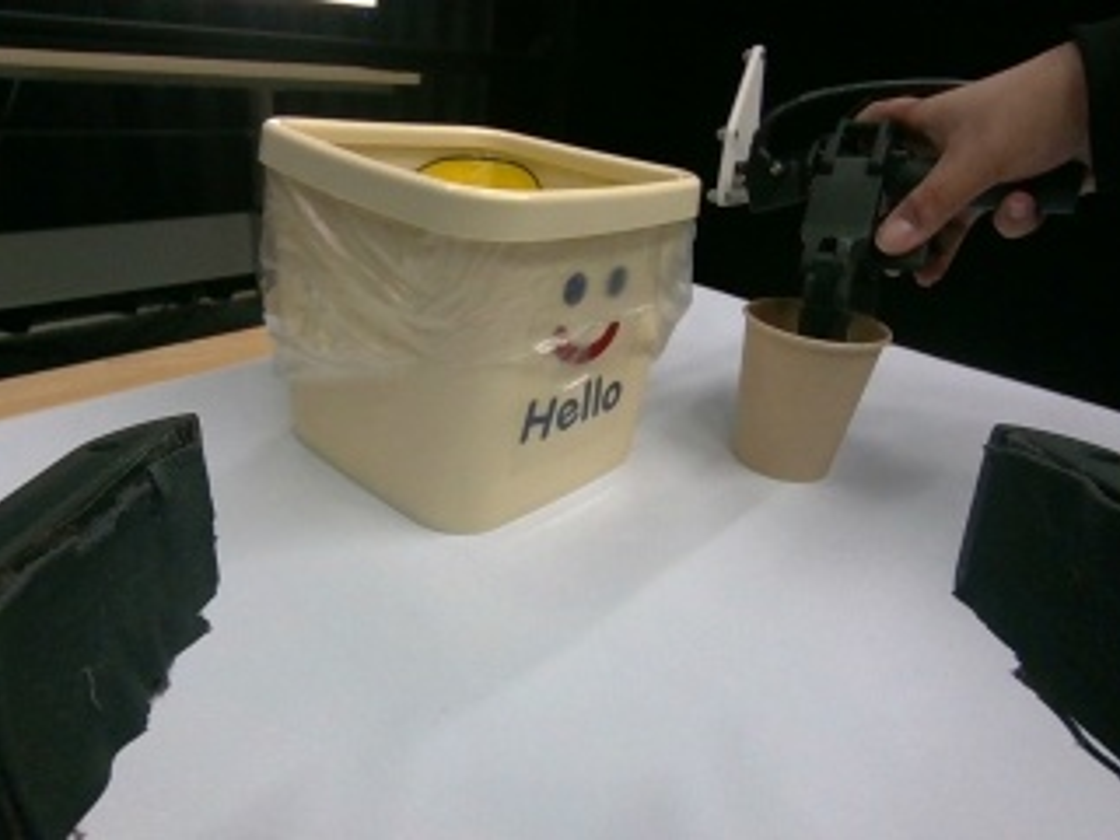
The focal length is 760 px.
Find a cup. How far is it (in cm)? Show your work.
Pixel: (806, 376)
Endpoints: (740, 378), (856, 405)
Apparent span = √((856 − 740)² + (405 − 378)²) = 119 px
True span ≈ 5.8 cm
Depth = focal length × true span ÷ apparent span = 760 × 5.8 ÷ 119 = 37.0 cm
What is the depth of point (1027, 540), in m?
0.079
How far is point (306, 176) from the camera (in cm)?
31.0
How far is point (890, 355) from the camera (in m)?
0.609
